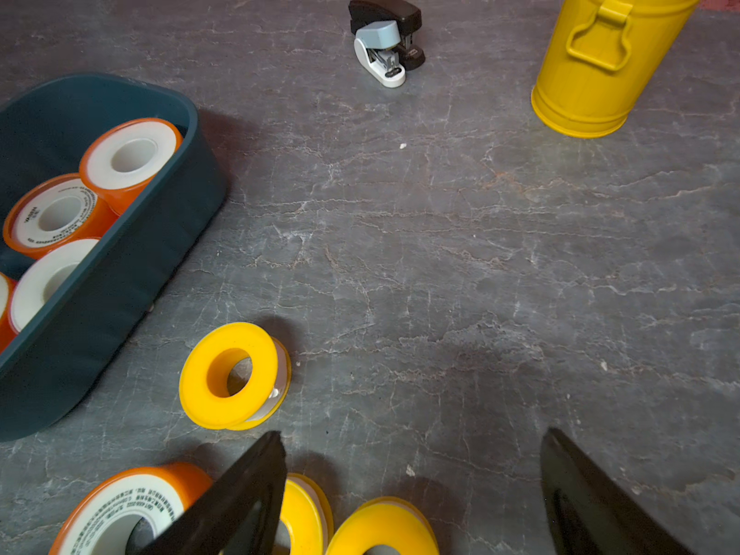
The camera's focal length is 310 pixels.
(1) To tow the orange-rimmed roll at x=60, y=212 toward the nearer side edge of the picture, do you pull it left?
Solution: yes
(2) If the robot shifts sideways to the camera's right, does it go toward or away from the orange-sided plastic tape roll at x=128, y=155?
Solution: away from
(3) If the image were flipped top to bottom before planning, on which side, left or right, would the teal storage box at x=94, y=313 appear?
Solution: left
